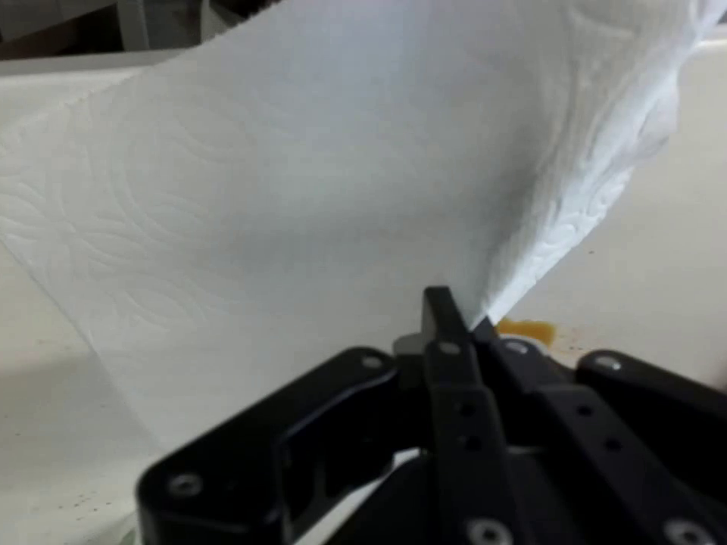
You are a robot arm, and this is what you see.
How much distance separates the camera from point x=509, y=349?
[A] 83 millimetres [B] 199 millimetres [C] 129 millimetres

C

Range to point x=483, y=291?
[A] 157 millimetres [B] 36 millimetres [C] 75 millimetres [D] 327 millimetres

A

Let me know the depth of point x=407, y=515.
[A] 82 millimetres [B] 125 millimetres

A

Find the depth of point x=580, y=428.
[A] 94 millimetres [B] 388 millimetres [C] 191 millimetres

A

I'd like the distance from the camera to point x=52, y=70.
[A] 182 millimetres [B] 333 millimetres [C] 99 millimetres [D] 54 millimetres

A

